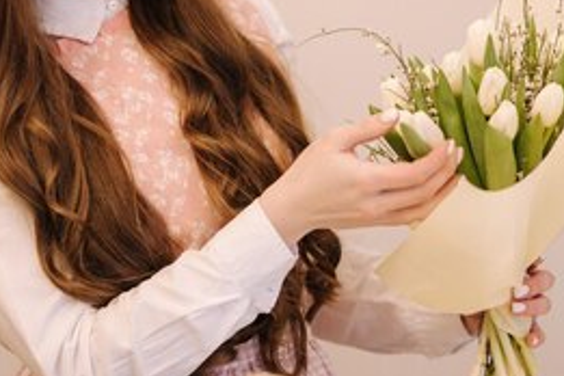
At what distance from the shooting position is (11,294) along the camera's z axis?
207 centimetres

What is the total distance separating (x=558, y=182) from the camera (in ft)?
6.28

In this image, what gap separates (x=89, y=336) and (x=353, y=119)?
151cm

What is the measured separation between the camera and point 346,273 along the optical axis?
2392 millimetres

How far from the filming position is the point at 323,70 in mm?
3500

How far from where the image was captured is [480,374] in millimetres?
2111

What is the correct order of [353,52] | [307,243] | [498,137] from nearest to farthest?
1. [498,137]
2. [307,243]
3. [353,52]

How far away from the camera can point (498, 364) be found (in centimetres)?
210

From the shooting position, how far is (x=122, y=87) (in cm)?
225

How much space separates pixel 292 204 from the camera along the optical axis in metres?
1.99

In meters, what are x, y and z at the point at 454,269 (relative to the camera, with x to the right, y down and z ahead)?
(0.19, 0.09, 1.95)

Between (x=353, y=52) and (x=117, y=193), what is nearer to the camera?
(x=117, y=193)

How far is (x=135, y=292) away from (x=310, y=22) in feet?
4.90

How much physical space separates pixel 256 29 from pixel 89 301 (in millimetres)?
507

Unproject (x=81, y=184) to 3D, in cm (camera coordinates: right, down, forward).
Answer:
(-24, 0, 210)

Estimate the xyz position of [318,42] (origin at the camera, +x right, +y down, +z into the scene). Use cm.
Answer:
(7, -29, 349)

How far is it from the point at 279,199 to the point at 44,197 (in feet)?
0.95

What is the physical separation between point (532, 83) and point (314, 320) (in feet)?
1.88

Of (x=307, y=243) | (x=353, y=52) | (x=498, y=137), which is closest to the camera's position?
(x=498, y=137)

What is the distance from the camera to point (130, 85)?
226 cm

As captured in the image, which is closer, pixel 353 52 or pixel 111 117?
pixel 111 117

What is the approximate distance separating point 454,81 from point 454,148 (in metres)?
0.08

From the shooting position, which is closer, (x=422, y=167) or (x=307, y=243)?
(x=422, y=167)
